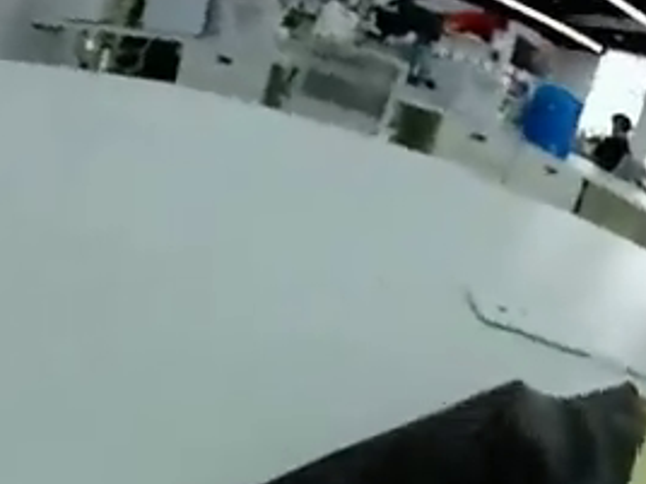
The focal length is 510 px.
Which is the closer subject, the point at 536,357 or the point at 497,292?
the point at 536,357

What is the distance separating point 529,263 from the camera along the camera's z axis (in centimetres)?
57.9

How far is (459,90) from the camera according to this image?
223.3 cm

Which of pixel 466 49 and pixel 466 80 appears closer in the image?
pixel 466 80

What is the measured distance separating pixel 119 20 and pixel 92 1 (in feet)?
0.563

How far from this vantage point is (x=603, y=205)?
290.4 cm

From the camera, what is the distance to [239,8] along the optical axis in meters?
2.150

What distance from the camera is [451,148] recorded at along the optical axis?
7.581 ft

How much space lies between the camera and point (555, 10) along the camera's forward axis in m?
5.362

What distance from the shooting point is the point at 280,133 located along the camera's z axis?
773 mm

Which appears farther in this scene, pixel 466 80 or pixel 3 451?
pixel 466 80

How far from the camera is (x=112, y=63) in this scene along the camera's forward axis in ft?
7.792

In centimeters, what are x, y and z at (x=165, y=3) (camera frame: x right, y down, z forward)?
(-64.3, -110.5, 207.1)

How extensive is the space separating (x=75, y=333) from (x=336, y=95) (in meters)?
2.079

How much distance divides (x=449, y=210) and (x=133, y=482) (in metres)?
0.552

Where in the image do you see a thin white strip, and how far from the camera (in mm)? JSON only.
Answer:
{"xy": [550, 328], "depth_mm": 433}

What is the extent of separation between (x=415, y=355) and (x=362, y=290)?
0.075 meters

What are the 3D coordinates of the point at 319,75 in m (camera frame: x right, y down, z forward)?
(0.010, -0.731, 2.187)
